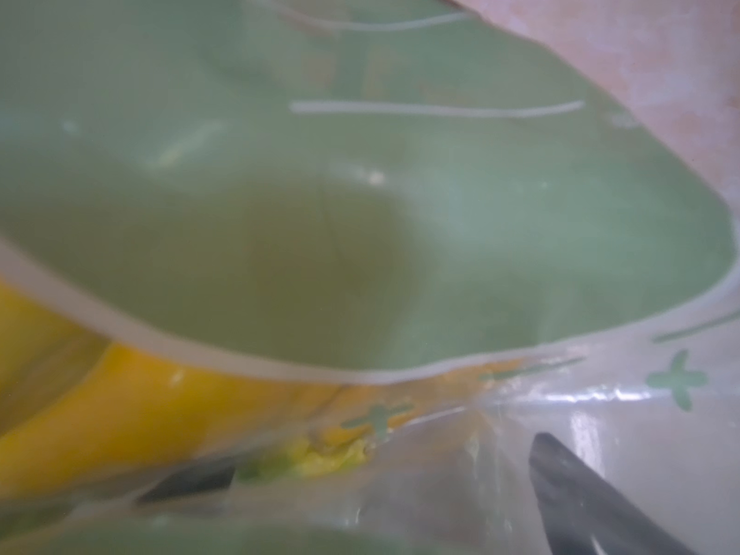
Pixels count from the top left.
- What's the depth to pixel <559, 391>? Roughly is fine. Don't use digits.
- Eleven centimetres.
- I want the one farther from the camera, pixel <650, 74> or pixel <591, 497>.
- Pixel <650, 74>.
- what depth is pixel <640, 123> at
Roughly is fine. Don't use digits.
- Fifteen centimetres.
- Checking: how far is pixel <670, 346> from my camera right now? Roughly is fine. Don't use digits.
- Eleven centimetres.
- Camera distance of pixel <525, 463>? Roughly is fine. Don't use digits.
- Ten centimetres.
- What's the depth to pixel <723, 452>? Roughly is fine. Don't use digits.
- Ten centimetres.
